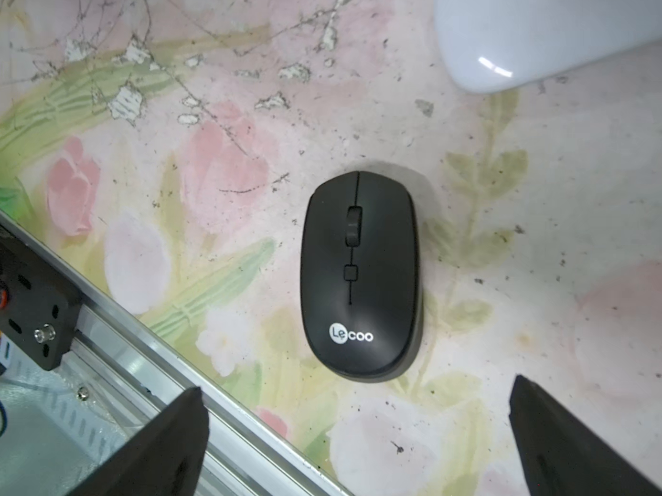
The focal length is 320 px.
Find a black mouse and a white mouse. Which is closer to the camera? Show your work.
Black mouse: at (359, 246), depth: about 14.7 cm
White mouse: at (540, 5), depth: about 11.2 cm
Comparison: 11.2 < 14.7
Answer: white mouse
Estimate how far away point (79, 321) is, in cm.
24.4
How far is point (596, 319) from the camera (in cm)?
14.3
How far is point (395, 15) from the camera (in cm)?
14.9
